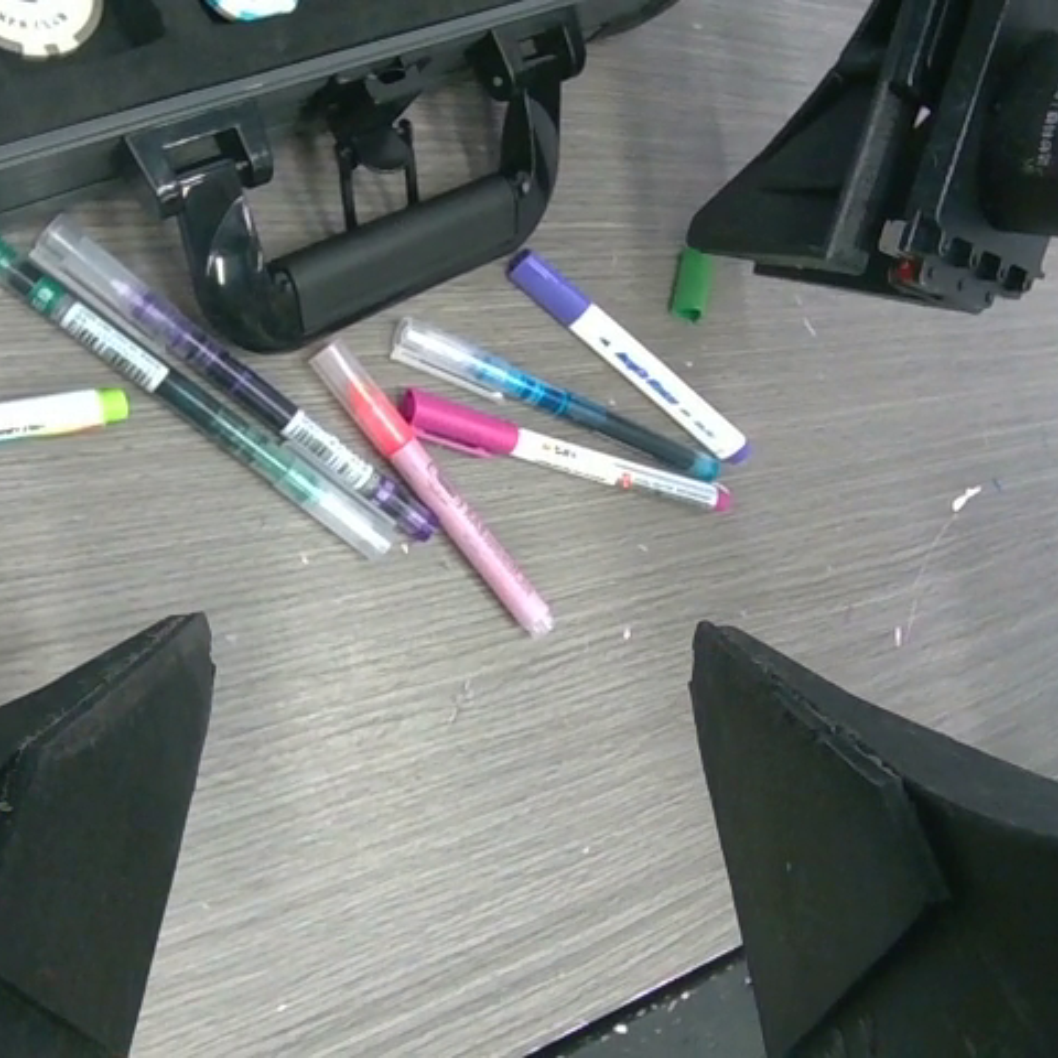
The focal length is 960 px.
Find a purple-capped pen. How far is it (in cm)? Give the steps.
Position in the image: (65, 252)
Edge pixels: (42, 232), (436, 519)
Apparent size = √((436 − 42)² + (519 − 232)²) = 487 px
Physical size ≈ 13.9 cm
Distance from the camera = focal length × physical size ÷ apparent size = 960 × 13.9 ÷ 487 = 27.4 cm
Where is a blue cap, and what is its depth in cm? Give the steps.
Position in the image: (538, 281)
Edge pixels: (514, 258), (580, 316)
Apparent size = √((580 − 514)² + (316 − 258)²) = 88 px
Physical size ≈ 3.1 cm
Distance from the camera = focal length × physical size ÷ apparent size = 960 × 3.1 ÷ 88 = 33.8 cm
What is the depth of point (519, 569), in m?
0.32
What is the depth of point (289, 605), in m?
0.29
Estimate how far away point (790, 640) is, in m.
0.39
